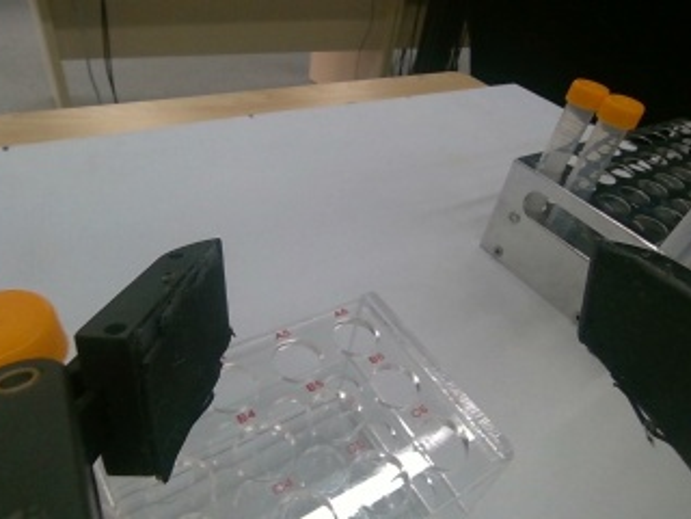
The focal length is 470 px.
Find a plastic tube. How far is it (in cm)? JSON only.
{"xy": [586, 91], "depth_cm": 26.4}
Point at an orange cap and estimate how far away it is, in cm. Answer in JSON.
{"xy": [1, 329], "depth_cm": 9.2}
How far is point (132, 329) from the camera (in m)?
0.07
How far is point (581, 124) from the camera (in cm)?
27.7
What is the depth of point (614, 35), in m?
1.08
